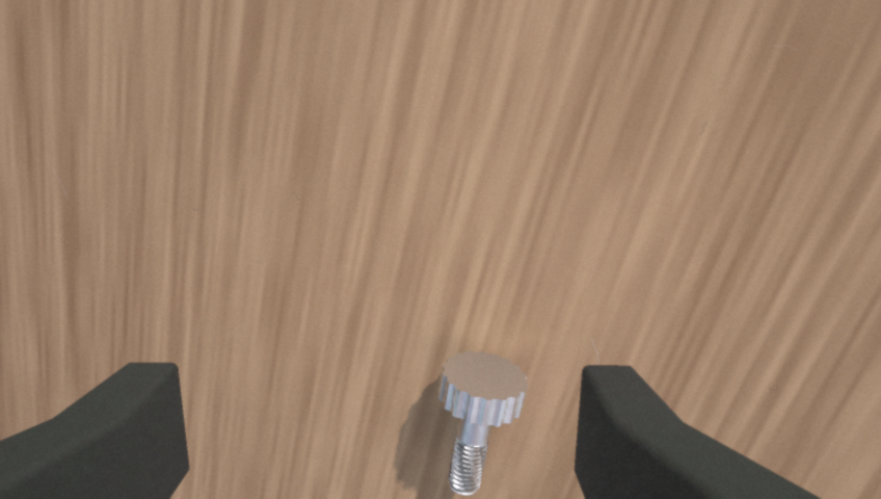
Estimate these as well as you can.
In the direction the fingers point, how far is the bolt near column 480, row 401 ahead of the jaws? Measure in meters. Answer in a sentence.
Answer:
In the pointing direction, the distance still to close between the jaws and the bolt near column 480, row 401 is 0.035m.
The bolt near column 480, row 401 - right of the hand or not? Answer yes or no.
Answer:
Yes
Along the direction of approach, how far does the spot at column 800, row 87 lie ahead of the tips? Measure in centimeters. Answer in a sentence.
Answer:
The remaining forward travel before the fingers are even with the spot at column 800, row 87 is 3.6cm.
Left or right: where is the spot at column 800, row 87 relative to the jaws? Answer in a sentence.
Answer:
The spot at column 800, row 87 is positioned to the gripper's right.
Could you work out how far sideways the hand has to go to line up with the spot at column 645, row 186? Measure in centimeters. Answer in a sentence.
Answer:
Seen from the wrist camera, the spot at column 645, row 186 is offset from the fingertips by 6.4cm to the right.
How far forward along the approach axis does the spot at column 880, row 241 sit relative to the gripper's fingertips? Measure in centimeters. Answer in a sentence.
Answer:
The remaining forward travel before the fingers are even with the spot at column 880, row 241 is 3.4cm.
